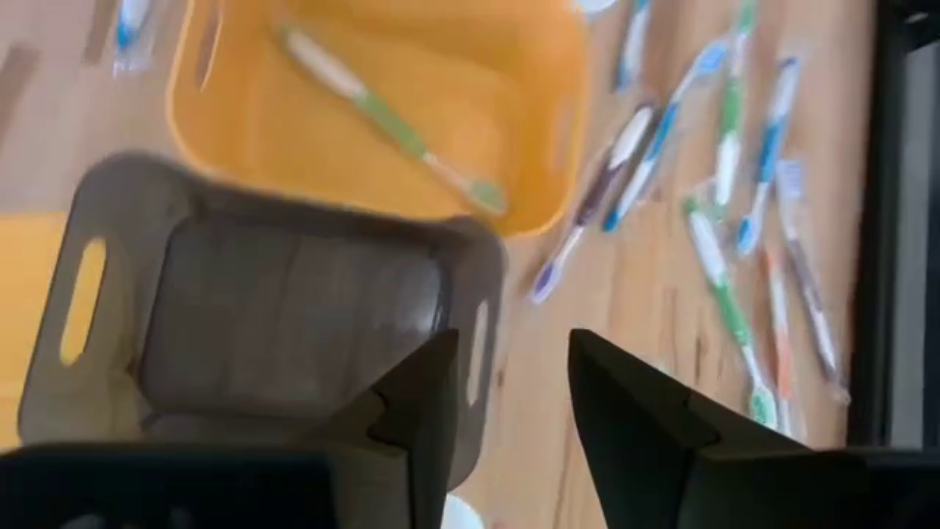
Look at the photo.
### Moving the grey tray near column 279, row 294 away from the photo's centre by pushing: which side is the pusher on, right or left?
right

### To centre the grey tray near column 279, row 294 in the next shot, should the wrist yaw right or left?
left

